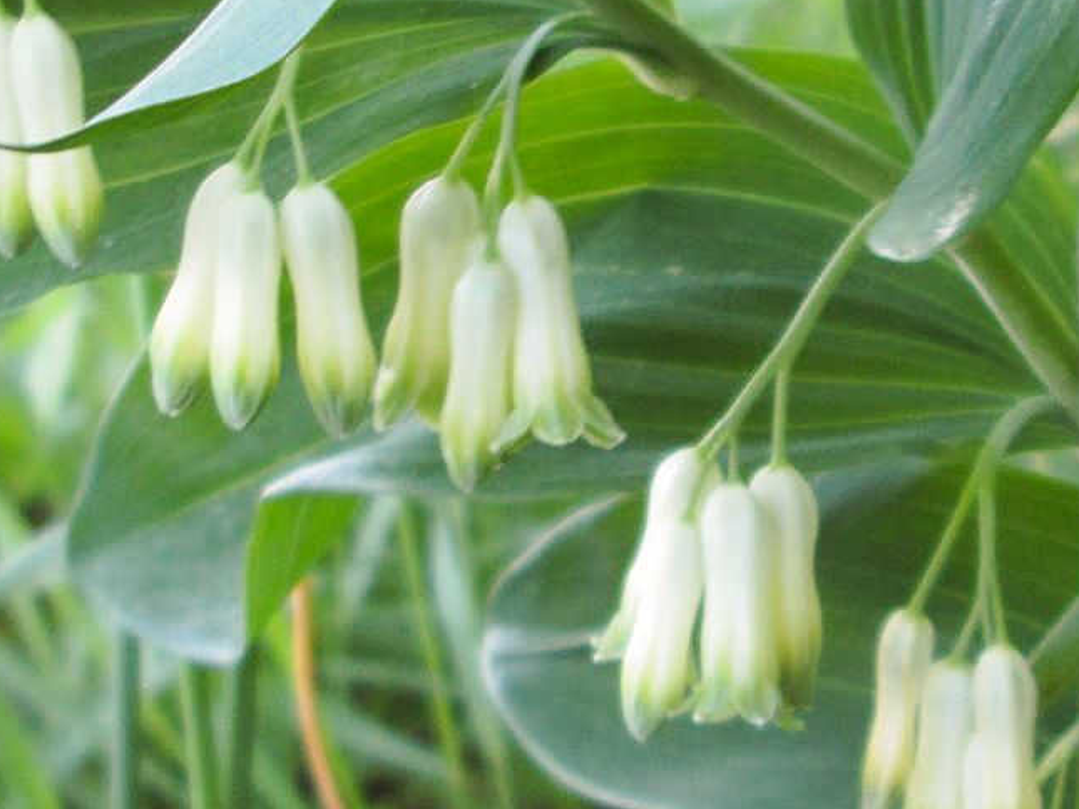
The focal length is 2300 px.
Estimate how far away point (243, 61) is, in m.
0.13
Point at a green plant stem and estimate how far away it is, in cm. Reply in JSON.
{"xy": [785, 131], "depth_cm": 17.3}
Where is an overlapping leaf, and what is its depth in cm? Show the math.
Pixel: (646, 363)
Edges: (71, 537), (1041, 229)
Span in pixels = √((1041 - 71)² + (537 - 229)²) = 1018 px
Actual span ≈ 8.6 cm
Depth = focal length · actual span / span in pixels = 2300 · 8.6 / 1018 = 19.4 cm
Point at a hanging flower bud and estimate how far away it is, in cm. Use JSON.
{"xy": [1001, 783], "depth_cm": 15.7}
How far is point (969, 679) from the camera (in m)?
0.16
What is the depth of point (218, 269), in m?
0.16
